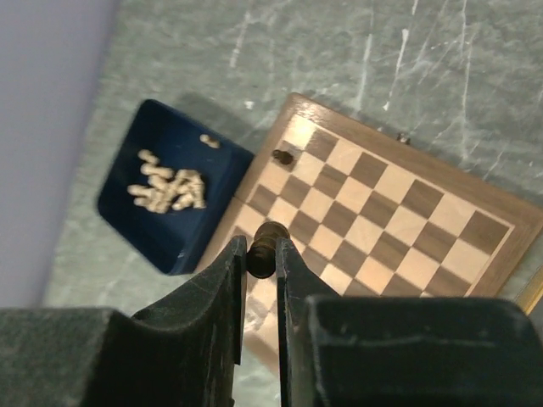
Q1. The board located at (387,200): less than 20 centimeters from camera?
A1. No.

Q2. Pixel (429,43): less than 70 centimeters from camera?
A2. Yes.

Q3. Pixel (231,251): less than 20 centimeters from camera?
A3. Yes.

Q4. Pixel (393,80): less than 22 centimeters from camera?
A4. No.

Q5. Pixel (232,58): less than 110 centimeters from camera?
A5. Yes.

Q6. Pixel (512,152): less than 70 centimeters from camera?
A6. Yes.

